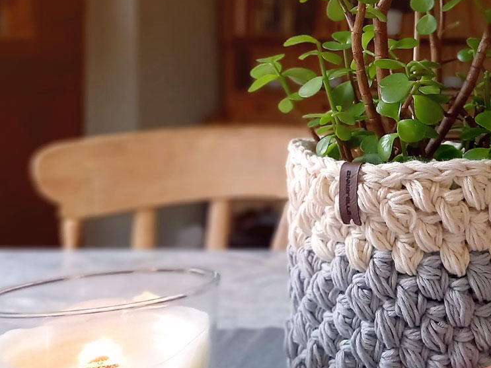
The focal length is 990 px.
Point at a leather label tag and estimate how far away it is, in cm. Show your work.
Position in the image: (349, 192)
Opposite edges: (349, 162), (349, 223)
Apparent size = 223 - 162 = 61 px
Real size ≈ 3.0 cm
Depth = focal length * real size / apparent size = 990 * 3.0 / 61 = 48.7 cm
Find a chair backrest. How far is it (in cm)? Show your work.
Position in the image: (163, 174)
Opposite edges: (36, 188), (284, 162)
Apparent size = sqrt((284 - 36)^2 + (188 - 162)^2) = 249 px
Real size ≈ 27.1 cm
Depth = focal length * real size / apparent size = 990 * 27.1 / 249 = 107.7 cm
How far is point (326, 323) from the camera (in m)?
0.514
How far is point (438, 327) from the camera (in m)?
0.489
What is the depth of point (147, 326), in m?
0.525
